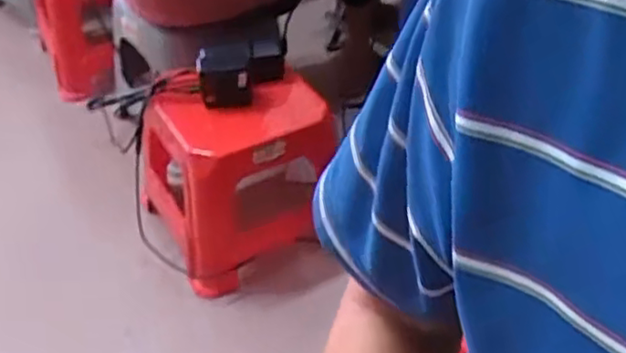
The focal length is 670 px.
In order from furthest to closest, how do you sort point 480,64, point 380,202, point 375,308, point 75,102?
point 75,102 > point 375,308 > point 380,202 > point 480,64

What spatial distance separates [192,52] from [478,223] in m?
1.06

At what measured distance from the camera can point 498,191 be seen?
216 mm

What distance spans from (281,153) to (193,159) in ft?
0.46

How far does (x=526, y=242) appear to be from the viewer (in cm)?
21.3

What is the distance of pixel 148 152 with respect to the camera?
1.14 metres

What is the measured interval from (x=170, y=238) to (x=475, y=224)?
3.516ft

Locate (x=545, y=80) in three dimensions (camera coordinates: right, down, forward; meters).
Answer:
(0.070, -0.029, 0.199)

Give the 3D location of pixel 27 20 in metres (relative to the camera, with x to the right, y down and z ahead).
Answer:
(-0.705, -0.387, 1.696)

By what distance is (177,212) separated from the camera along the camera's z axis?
3.812ft

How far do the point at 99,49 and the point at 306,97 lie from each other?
23.81 inches

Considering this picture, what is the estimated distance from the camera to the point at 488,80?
0.21 m

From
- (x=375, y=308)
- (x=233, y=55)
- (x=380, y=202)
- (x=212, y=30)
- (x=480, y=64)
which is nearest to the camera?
(x=480, y=64)

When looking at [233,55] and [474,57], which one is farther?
[233,55]

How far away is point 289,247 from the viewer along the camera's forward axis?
1.15 m

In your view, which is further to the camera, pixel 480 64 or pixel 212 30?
pixel 212 30

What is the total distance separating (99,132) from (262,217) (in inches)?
27.52

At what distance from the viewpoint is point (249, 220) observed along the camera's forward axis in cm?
108.8

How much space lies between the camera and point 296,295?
3.907 ft

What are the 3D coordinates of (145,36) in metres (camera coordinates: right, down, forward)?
(-0.285, -0.239, 1.156)

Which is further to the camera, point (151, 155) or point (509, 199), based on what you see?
point (151, 155)

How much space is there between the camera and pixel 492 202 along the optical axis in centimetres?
21.8

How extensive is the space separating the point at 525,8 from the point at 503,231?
0.07m
